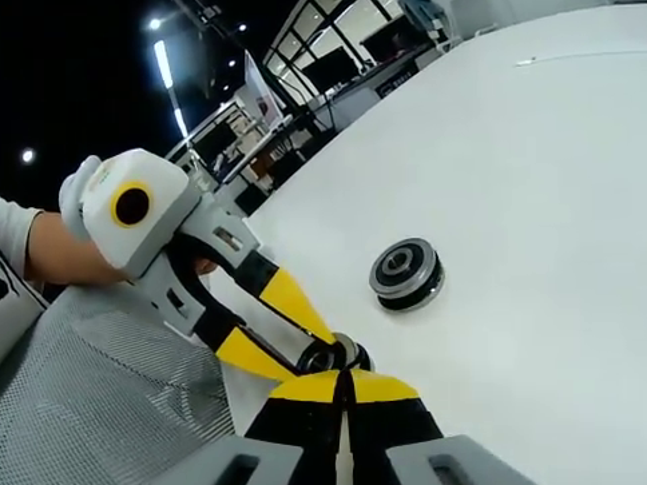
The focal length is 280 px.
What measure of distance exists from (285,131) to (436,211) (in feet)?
2.200

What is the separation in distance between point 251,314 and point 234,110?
5.150 m

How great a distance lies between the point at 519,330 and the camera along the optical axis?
9.7cm

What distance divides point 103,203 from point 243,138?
13.988ft

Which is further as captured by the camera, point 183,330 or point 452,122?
point 452,122

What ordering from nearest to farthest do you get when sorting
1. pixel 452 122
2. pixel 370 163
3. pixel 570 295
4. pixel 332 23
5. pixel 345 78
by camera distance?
pixel 570 295
pixel 452 122
pixel 370 163
pixel 345 78
pixel 332 23

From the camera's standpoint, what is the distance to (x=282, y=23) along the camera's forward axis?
3.422 m

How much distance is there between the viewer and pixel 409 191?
0.829 ft

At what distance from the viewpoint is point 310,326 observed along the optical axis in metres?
0.144

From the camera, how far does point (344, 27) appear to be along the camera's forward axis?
3.065 m

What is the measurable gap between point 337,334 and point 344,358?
1.7 cm

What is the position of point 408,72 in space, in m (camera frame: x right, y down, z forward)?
(0.663, -1.352, 1.887)

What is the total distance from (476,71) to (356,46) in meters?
3.634

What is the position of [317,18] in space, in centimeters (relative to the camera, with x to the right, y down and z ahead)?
(-13.1, -326.4, 316.6)

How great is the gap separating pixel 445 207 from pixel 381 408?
163mm

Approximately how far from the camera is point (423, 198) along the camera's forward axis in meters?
0.230

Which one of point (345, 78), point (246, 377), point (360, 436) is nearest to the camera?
point (360, 436)

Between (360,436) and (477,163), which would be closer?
(360,436)

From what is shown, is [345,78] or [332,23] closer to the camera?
[345,78]

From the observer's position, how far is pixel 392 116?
1.674 ft

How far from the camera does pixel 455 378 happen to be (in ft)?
0.341

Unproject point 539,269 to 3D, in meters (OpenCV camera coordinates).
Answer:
(0.105, 0.014, 0.109)

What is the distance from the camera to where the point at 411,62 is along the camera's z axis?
1851 millimetres
